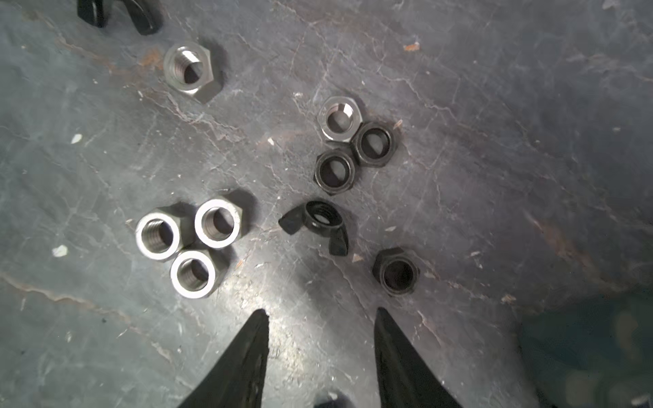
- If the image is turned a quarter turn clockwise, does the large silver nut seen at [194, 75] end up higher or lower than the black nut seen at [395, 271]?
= higher
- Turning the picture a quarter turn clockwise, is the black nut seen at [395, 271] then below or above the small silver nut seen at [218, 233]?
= below
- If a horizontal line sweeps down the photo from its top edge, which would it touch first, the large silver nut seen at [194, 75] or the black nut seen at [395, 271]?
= the large silver nut
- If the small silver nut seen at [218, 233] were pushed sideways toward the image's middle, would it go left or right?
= right
